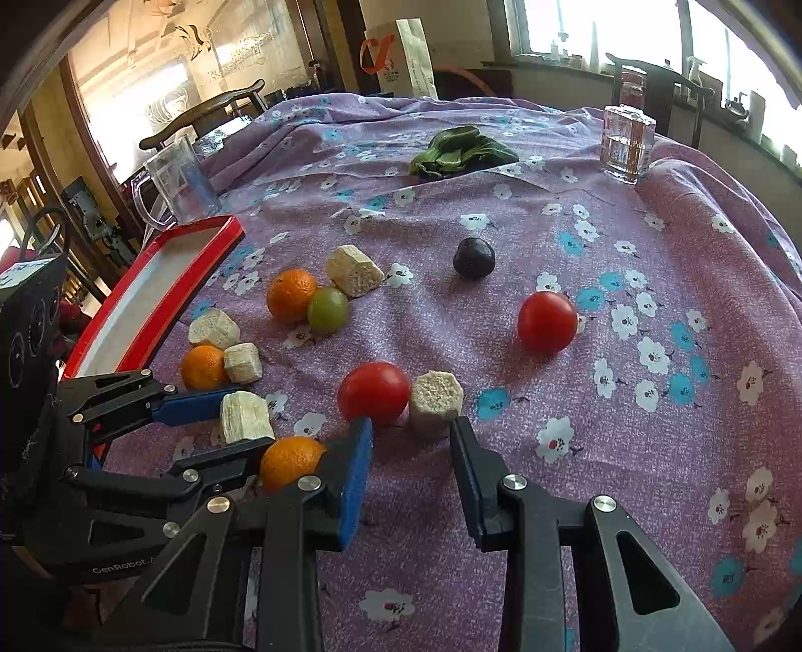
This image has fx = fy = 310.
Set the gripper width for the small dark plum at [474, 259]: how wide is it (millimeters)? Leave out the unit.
26
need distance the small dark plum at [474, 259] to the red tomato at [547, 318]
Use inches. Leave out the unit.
2.6
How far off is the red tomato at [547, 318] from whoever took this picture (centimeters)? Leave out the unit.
14.0
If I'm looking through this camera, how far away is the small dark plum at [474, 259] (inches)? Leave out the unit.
7.2
